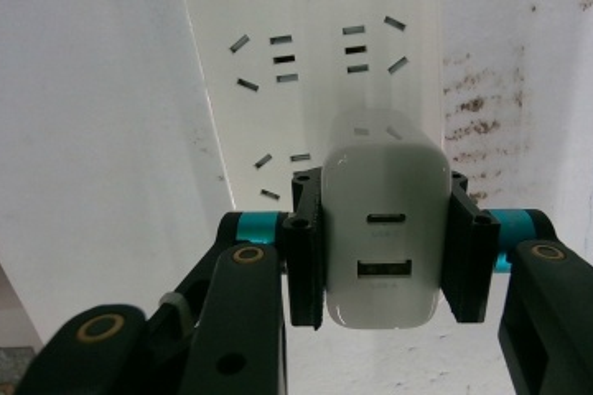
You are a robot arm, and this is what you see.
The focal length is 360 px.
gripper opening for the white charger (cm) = 3
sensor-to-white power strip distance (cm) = 13
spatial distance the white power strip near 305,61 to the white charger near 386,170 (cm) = 6
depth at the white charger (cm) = 9
